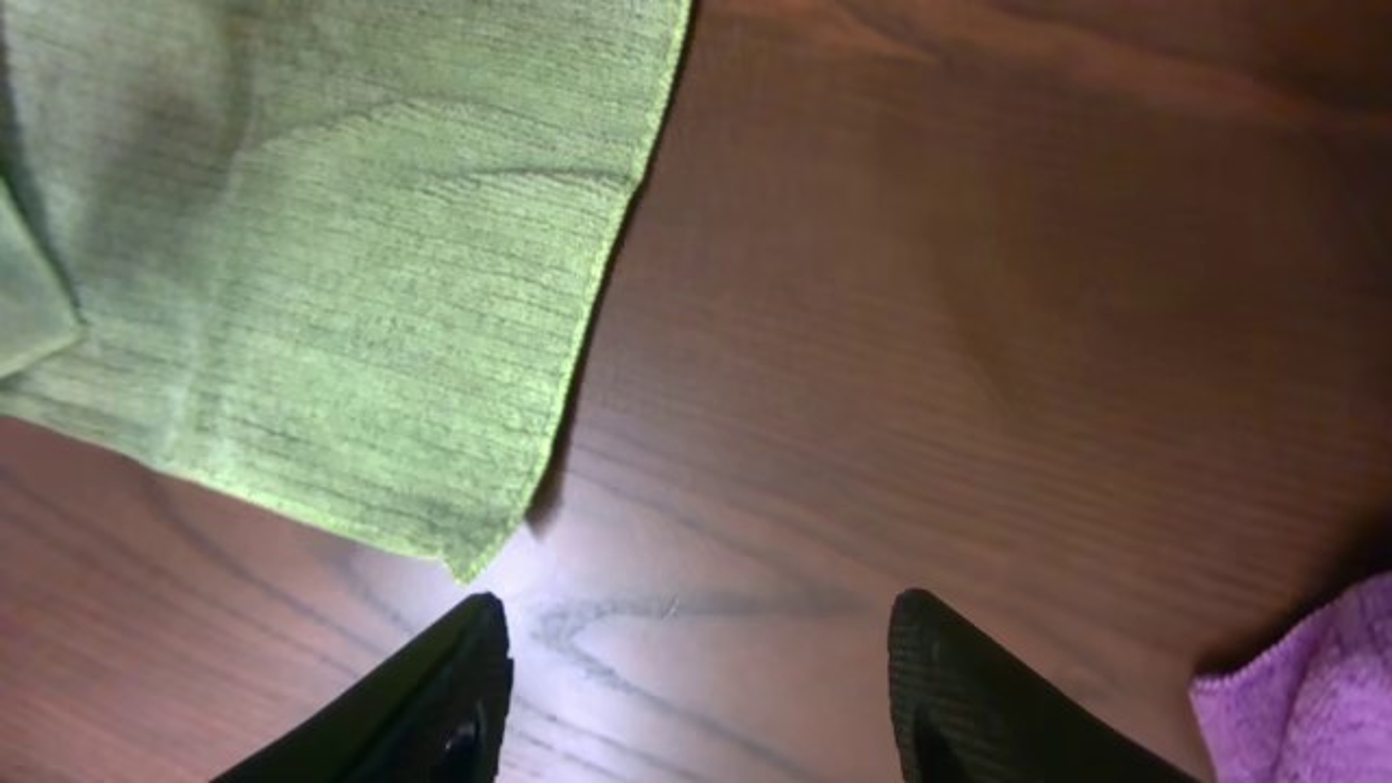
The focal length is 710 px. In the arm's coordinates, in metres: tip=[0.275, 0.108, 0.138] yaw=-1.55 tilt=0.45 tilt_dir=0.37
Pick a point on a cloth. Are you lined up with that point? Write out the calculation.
Cloth: at (327, 177)
Where the gripper would land: (761, 485)
Offset right in the image ~ -0.166 m
Offset up in the image ~ 0.112 m
Image right, in the arm's axes = (cos(yaw), sin(yaw)) = (cos(-1.55), sin(-1.55)) = (0.021, -1.000)
Image up, in the arm's axes = (-sin(yaw), cos(yaw)) = (1.000, 0.021)
Move = offset right * image right + offset up * image up = -0.166 * (0.021, -1.000) + 0.112 * (1.000, 0.021) = (0.109, 0.168) m
Target = tip + move = (0.275, 0.108) + (0.109, 0.168) = (0.384, 0.276) m
Length of the move = sqrt(0.109**2 + 0.168**2) = 0.200 m
Lined up (within 0.02 m)? 0.200 >= 0.02, so no
